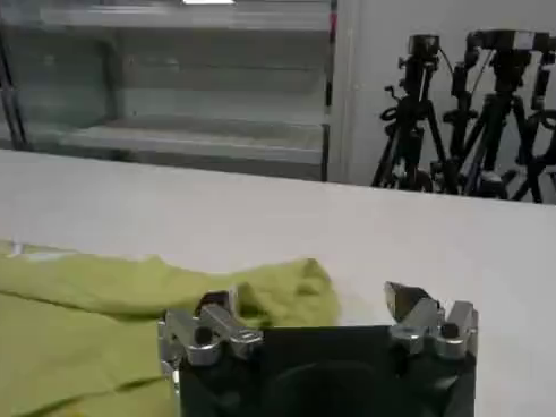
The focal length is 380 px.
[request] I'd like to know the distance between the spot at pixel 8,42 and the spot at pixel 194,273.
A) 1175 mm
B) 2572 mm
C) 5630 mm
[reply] A)
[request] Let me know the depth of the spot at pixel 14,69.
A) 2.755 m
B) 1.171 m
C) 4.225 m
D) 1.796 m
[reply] B)
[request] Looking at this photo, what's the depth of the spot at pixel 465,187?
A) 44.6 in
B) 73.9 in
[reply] A)
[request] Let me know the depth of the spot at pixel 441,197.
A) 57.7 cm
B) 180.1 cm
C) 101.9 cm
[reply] A)
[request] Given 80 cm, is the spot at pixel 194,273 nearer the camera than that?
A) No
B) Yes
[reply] B)
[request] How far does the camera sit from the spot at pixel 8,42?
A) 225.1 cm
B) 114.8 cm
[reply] B)
